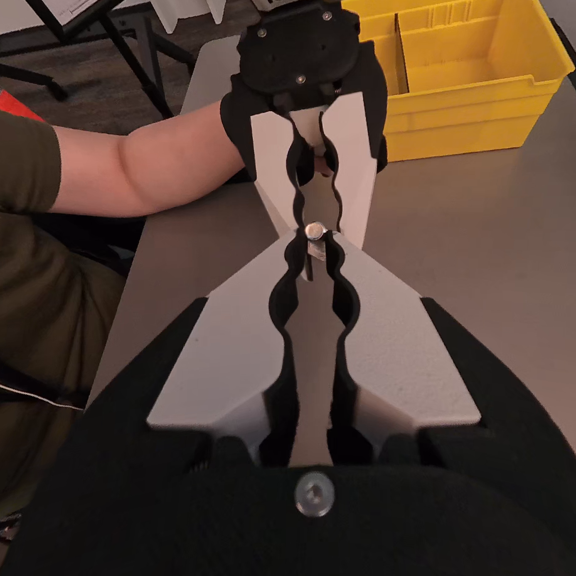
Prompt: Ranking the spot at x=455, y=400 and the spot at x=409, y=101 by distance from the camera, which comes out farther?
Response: the spot at x=409, y=101

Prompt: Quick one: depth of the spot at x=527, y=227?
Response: 322mm

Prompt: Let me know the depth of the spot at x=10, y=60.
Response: 2521mm

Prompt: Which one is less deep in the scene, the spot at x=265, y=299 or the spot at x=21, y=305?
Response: the spot at x=265, y=299

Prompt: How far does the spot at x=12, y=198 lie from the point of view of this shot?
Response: 376mm

